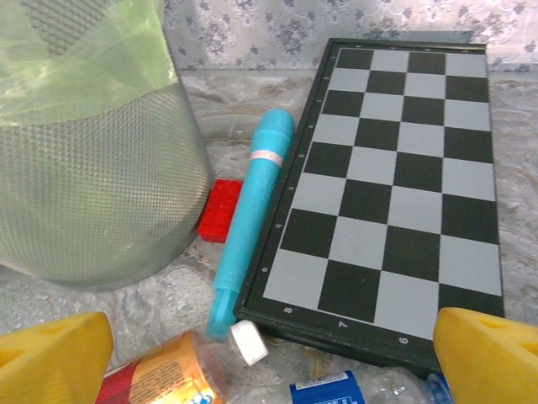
How wide does the hand have to open to take the white cap? (in centimeters) Roughly is fine. Return JSON. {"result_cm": 2}
Could you tell me the width of the checkerboard? (in centimeters) Roughly is fine. Return JSON. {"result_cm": 18}
Depth check: which is nearer the camera, the white cap or the red block? Return JSON. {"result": "white cap"}
Tell me how long the white cap is, end to end. (in centimeters) Roughly is fine. Return JSON. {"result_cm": 3}
